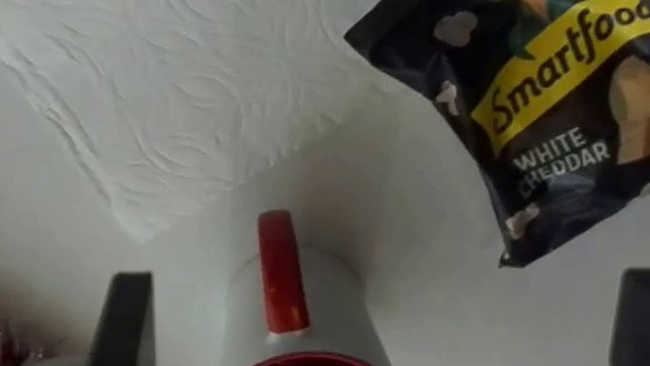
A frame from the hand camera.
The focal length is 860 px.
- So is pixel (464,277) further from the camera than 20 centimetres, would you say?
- yep
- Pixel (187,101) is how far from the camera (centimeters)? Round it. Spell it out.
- forty-one centimetres
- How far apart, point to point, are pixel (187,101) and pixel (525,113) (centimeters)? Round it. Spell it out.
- sixteen centimetres
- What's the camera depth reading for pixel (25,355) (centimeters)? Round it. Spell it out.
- forty-six centimetres
